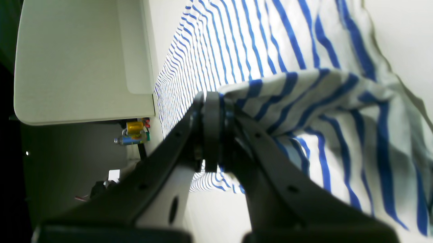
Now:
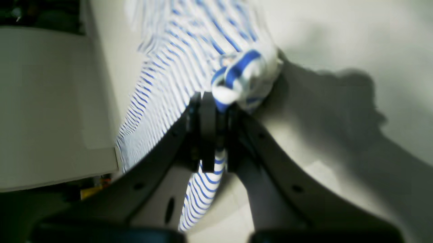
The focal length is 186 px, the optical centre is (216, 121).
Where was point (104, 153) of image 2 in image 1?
[144, 100]
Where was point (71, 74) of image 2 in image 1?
[114, 15]
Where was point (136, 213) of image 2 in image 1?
on the gripper
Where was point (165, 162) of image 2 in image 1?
on the gripper
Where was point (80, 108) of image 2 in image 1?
[122, 53]
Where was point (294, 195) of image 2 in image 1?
on the gripper
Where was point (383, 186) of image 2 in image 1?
out of view
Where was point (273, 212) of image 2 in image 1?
on the gripper
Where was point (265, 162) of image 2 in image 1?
on the gripper
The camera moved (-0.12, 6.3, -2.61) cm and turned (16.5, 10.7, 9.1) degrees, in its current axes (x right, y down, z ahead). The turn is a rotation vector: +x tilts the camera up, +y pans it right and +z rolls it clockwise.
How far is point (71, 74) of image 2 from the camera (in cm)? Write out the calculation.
Same point in image 1: (114, 15)
Lens distortion: small
Without the rotation = (114, 15) rotated by (-16.5, -10.7, -9.1) degrees = (65, 88)
Shift in y = 88 - 74 = 14 px
Pixels from centre = 88 - 121 = -33 px
Depth = (focal length × move down - pixels from centre × move ahead) / shift = (186 × 6.3 - (-33) × (-2.61)) / 14 = (1171.8 - 86.13) / 14 = 1085.67 / 14 = 77.5 cm
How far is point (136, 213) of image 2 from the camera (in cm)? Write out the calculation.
Same point in image 1: it moves with the camera, so can't triangulate
Estimated depth ≈ 4.9 cm
